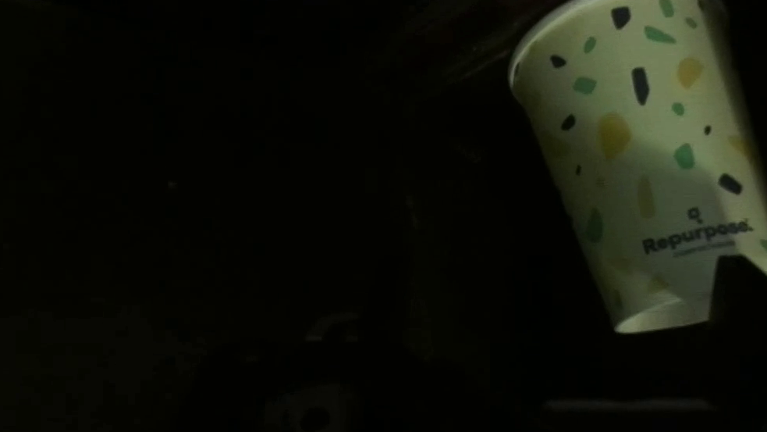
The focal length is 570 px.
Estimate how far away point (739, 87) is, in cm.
21.1
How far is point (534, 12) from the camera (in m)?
0.228
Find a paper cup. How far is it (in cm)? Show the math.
Location: (624, 83)
Opposite edges: (553, 178), (748, 130)
Size in pixels = sqrt((748 - 553)^2 + (178 - 130)^2) = 201 px
Actual size: about 7.0 cm
Distance from the camera = focal length * actual size / size in pixels = 570 * 7.0 / 201 = 19.9 cm
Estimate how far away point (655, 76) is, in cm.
19.9
